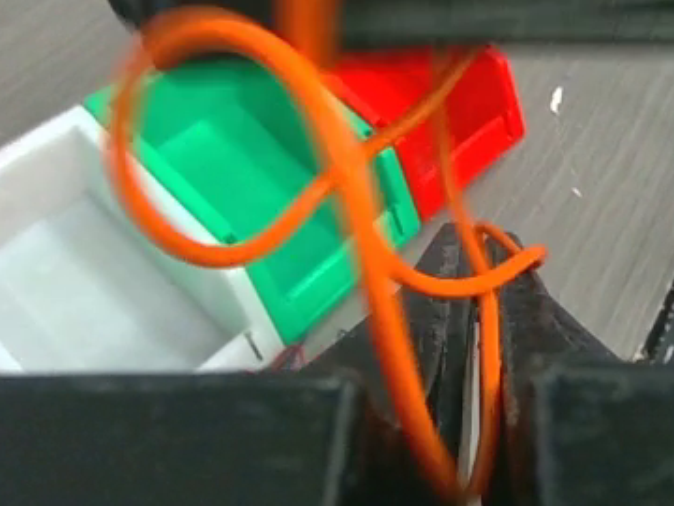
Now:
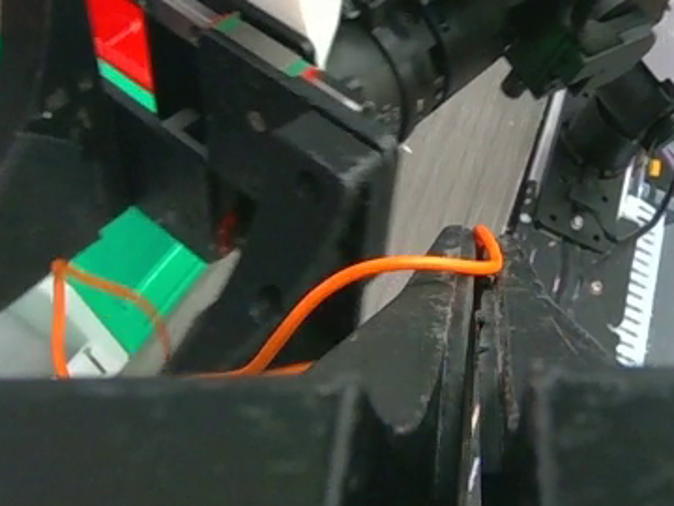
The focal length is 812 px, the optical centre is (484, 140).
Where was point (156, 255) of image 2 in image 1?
[324, 253]
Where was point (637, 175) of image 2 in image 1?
out of view
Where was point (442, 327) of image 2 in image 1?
on the gripper
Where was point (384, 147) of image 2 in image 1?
moved
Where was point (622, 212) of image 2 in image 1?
out of view
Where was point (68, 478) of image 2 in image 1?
on the gripper
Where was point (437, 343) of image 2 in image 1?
on the gripper
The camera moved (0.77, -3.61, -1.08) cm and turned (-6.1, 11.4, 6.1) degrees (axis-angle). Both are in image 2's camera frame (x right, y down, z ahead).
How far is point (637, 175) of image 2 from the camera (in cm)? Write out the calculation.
Match in image 1: out of view, so can't triangulate
Depth by eye ≈ 72.6 cm
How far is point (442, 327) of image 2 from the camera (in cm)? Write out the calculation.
Match in image 1: it moves with the camera, so can't triangulate
Depth by eye ≈ 9.3 cm
